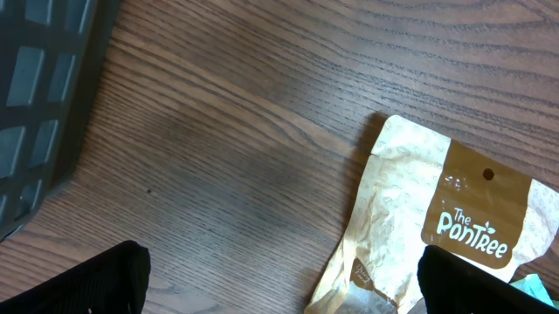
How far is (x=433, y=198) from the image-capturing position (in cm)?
17.2

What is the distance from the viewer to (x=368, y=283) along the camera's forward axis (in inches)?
7.48

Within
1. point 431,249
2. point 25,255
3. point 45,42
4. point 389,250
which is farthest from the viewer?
point 25,255

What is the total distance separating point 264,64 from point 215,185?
92 mm

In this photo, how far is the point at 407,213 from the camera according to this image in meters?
0.171

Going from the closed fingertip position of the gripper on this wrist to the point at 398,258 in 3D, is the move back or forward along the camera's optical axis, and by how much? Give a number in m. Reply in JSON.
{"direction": "forward", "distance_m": 0.078}

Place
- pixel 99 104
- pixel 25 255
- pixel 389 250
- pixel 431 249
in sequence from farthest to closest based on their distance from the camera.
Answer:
1. pixel 25 255
2. pixel 99 104
3. pixel 389 250
4. pixel 431 249

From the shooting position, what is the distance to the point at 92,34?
170 millimetres

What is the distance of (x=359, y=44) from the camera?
0.610 ft

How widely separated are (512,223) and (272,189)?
15.8 centimetres

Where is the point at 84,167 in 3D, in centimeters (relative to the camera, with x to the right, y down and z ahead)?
(-14.5, 0.7, 20.7)

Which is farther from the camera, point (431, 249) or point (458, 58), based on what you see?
point (458, 58)

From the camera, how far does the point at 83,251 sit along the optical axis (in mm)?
221

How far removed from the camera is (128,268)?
0.087 metres

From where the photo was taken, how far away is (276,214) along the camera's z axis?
0.692 ft

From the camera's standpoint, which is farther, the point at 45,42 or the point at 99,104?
the point at 99,104

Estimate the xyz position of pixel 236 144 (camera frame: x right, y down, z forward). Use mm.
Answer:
(-31, -10, 201)

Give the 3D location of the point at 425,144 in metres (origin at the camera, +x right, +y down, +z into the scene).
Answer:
(0.090, -0.009, 0.175)

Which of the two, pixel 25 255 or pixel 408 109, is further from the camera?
pixel 25 255

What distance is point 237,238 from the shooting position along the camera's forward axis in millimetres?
216

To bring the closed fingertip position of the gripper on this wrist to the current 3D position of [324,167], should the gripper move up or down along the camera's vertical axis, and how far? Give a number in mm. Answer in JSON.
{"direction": "up", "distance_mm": 27}

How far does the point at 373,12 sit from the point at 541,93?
0.127 meters

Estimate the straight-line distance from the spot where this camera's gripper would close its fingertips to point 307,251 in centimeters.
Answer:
12.9

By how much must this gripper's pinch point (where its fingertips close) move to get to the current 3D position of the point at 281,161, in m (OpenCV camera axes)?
(0.002, -0.031, 0.108)

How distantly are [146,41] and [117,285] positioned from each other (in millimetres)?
162

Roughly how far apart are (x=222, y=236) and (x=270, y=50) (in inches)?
5.50

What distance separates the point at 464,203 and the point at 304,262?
0.386 feet
